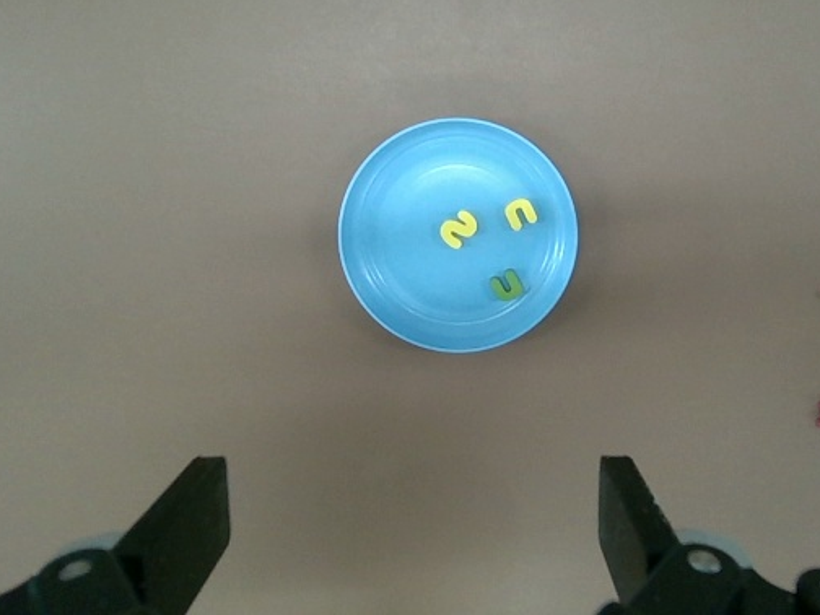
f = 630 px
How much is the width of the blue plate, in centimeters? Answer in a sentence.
The span of the blue plate from edge to edge is 19.8 centimetres.

